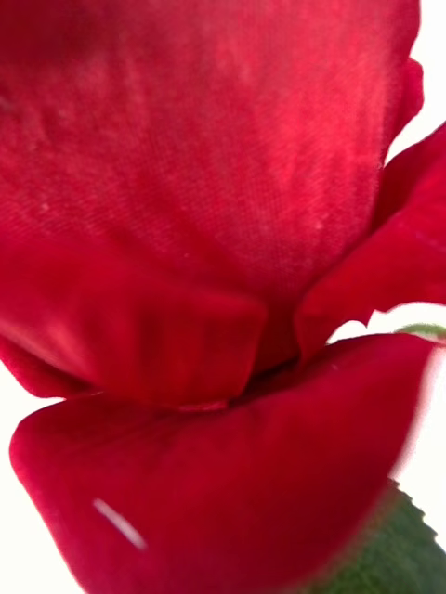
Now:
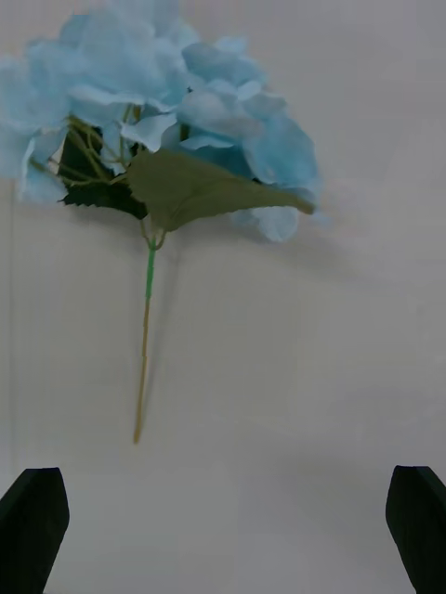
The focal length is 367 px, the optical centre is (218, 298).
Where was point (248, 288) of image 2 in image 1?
out of view
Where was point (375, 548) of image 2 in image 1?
out of view
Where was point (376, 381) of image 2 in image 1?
out of view
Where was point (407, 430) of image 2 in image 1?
out of view
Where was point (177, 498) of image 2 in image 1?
out of view
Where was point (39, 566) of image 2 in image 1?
on the gripper
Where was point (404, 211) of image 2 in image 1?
out of view
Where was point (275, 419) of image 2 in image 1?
out of view
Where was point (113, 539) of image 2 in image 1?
out of view
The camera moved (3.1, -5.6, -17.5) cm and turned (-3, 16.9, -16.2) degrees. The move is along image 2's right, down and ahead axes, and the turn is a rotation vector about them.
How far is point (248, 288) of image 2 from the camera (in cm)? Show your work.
Match in image 1: out of view, so can't triangulate
Estimated depth: about 24.6 cm
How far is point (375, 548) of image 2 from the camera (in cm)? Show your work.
Match in image 1: out of view, so can't triangulate
Estimated depth: about 27.9 cm
